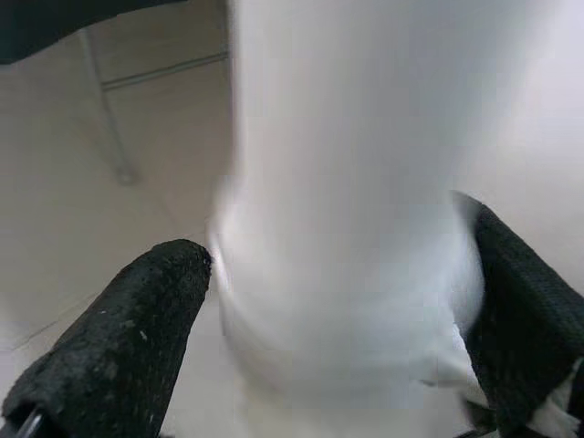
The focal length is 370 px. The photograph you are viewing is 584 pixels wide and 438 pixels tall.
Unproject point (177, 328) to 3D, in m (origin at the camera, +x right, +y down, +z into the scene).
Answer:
(-0.025, 0.023, 0.077)

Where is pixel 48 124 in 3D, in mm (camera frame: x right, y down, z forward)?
(-580, -218, 863)

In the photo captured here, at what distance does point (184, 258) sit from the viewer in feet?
0.27

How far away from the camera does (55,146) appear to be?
855 mm

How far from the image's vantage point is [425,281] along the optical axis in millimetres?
70

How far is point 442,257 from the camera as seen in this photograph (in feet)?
0.23

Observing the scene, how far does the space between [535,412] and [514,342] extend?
0.01m

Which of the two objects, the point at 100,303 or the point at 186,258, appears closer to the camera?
the point at 100,303

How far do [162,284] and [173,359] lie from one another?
0.63 inches

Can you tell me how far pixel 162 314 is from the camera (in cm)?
7.1

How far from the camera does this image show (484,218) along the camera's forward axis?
0.224 ft

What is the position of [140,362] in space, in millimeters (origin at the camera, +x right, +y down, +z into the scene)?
(-26, 24, 62)

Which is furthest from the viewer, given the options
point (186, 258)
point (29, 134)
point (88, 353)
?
point (29, 134)

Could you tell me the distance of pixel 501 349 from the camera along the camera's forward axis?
0.07m

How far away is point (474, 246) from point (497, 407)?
1.19 inches

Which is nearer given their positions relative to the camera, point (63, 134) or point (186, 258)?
point (186, 258)

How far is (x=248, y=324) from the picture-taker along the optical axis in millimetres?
78

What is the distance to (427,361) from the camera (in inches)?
2.89

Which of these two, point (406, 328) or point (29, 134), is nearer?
point (406, 328)

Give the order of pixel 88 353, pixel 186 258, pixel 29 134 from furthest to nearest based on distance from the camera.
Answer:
pixel 29 134 → pixel 186 258 → pixel 88 353
